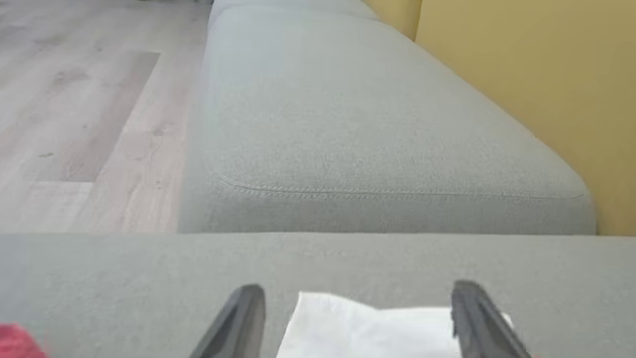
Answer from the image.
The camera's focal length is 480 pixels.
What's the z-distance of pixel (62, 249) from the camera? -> Estimated at 0.37 metres.
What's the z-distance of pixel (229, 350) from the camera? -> Estimated at 0.08 metres.
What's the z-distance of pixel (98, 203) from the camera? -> Estimated at 1.12 metres.
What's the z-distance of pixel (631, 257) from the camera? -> Estimated at 0.41 metres.
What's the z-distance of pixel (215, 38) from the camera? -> Estimated at 1.18 metres.
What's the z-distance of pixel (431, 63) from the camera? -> Estimated at 1.10 metres.
